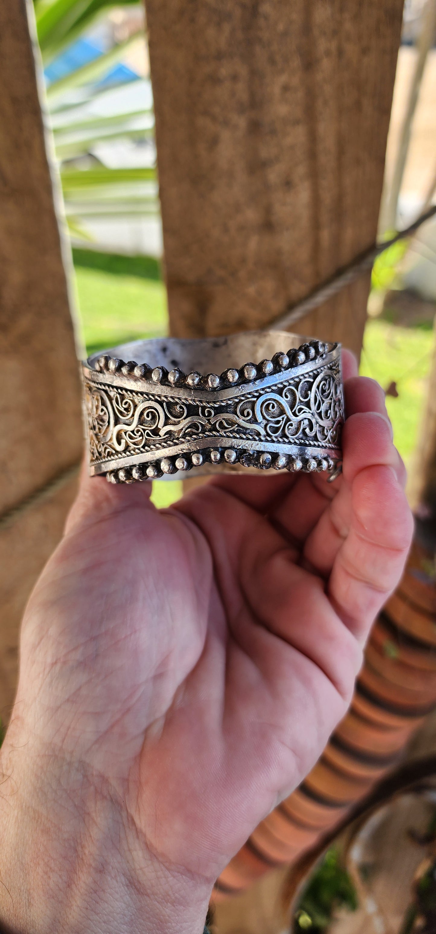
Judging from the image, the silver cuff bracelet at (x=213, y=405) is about 0.06 meters long.
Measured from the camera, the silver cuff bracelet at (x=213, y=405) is 0.18 meters away.
